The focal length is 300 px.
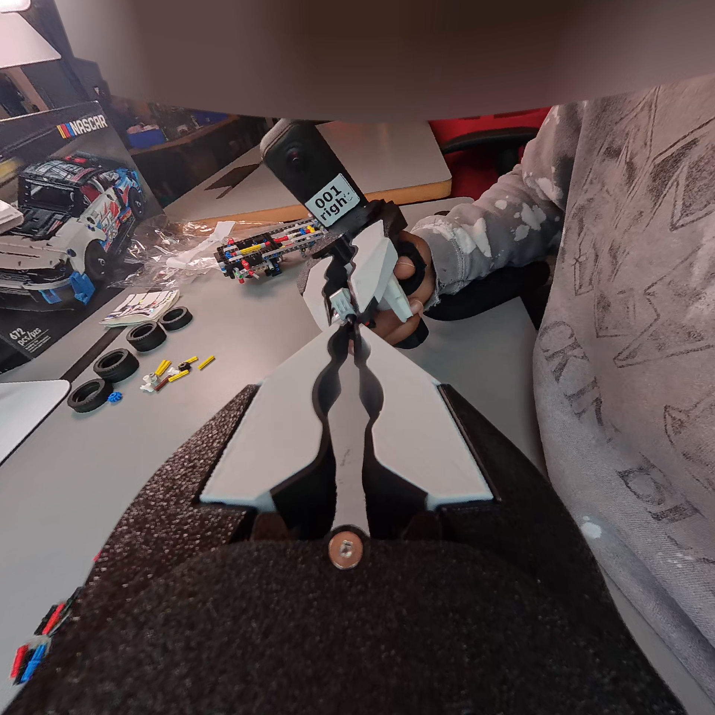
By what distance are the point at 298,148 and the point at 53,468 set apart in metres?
0.384

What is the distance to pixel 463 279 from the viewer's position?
344 millimetres

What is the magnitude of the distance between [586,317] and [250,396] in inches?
9.15

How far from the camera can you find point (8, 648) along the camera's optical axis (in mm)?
202

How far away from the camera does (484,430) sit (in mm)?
80

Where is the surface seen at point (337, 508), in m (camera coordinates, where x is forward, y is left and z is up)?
(0.229, 0.015, -0.115)

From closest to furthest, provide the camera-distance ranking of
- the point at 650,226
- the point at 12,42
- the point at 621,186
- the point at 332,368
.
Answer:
the point at 332,368, the point at 650,226, the point at 621,186, the point at 12,42

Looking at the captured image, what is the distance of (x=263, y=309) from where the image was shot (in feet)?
1.463

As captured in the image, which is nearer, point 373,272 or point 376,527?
point 373,272

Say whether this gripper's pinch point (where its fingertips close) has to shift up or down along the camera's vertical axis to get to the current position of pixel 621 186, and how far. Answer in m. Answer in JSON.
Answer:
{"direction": "up", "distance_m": 0.092}

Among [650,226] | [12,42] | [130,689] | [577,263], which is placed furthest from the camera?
[12,42]

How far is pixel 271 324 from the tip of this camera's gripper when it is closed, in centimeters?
29.0

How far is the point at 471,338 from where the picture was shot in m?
0.331

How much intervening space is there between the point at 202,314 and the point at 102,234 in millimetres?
277

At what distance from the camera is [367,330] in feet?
0.414

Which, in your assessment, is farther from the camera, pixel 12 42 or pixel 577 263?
pixel 12 42

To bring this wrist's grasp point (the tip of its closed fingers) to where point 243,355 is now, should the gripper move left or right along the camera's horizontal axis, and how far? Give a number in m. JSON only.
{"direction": "left", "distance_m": 0.144}

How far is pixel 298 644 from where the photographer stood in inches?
1.63

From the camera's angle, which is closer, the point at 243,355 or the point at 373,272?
the point at 373,272

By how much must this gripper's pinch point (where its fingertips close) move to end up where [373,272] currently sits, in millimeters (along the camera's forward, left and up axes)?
(15, -9, 33)

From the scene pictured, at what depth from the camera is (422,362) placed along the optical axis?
12.57 inches

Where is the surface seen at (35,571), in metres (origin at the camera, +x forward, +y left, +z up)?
(0.235, 0.253, -0.168)

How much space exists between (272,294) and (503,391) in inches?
14.07

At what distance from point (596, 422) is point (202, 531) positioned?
0.755ft

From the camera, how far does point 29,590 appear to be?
0.226 metres

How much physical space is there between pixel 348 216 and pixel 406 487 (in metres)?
0.251

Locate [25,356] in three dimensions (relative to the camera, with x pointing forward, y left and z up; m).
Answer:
(0.454, 0.502, 0.001)
